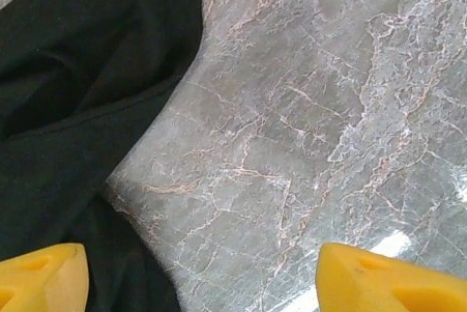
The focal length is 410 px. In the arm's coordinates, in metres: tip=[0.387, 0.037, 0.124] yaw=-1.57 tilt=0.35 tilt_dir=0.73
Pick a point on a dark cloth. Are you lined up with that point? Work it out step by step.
Dark cloth: at (67, 74)
Where the gripper would land: (253, 139)
Gap right in the picture ≈ -0.091 m
Gap up in the picture ≈ 0.030 m
Picture right, in the arm's axes = (cos(yaw), sin(yaw)) = (cos(-1.57), sin(-1.57)) = (0.001, -1.000)
Picture up, in the arm's axes = (-sin(yaw), cos(yaw)) = (1.000, 0.001)
Move = gap right × picture right + gap up × picture up = -0.091 × (0.001, -1.000) + 0.030 × (1.000, 0.001) = (0.030, 0.091) m
Goal = tip + move = (0.387, 0.037) + (0.030, 0.091) = (0.417, 0.128) m
Distance to move = √(0.030² + 0.091²) = 0.096 m
Lined up (within 0.02 m)? 0.096 ≥ 0.02, so no
